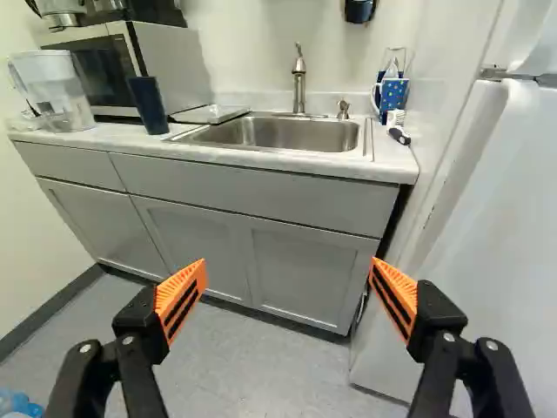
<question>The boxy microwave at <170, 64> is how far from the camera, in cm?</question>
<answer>about 79.9 cm</answer>
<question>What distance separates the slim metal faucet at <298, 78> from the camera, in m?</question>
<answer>about 0.882 m</answer>
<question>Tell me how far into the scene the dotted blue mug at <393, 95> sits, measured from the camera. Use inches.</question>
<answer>about 29.3 in</answer>
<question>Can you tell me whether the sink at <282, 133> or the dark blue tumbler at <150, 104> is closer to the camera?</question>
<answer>the dark blue tumbler</answer>
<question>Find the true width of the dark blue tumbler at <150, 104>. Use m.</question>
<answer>about 0.080 m</answer>
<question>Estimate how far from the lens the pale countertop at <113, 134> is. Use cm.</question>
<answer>about 71.5 cm</answer>
